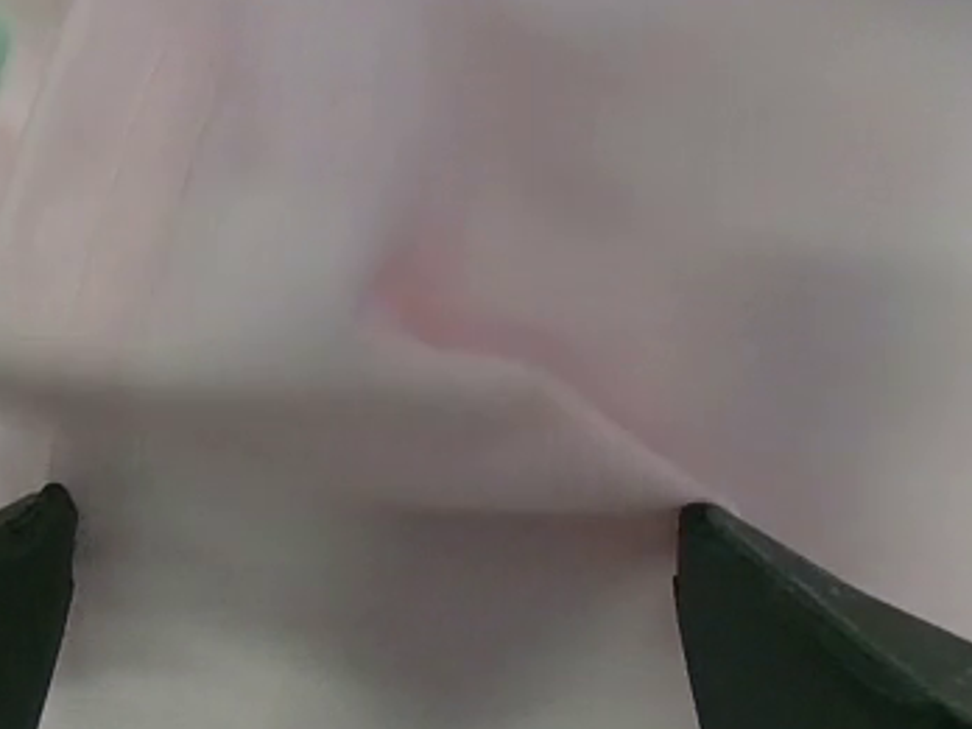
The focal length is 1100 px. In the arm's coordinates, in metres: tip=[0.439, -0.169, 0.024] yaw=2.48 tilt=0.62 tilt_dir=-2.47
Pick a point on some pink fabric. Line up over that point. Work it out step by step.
Pink fabric: pixel (540, 132)
Spot straight below the gripper: (367, 509)
Error right in the picture ≈ 0.023 m
Error up in the picture ≈ 0.051 m
Picture right, in the arm's axes = (cos(yaw), sin(yaw)) = (cos(2.48), sin(2.48)) = (-0.789, 0.614)
Picture up, in the arm's axes = (-sin(yaw), cos(yaw)) = (-0.614, -0.789)
Move = error right × picture right + error up × picture up = 0.023 × (-0.789, 0.614) + 0.051 × (-0.614, -0.789) = (-0.049, -0.026) m
Goal = tip + move = (0.439, -0.169) + (-0.049, -0.026) = (0.390, -0.195) m
Distance to move = √((-0.049)² + (-0.026)²) = 0.055 m
Lined up to begin with (within 0.02 m)? 0.055 ≥ 0.02, so no
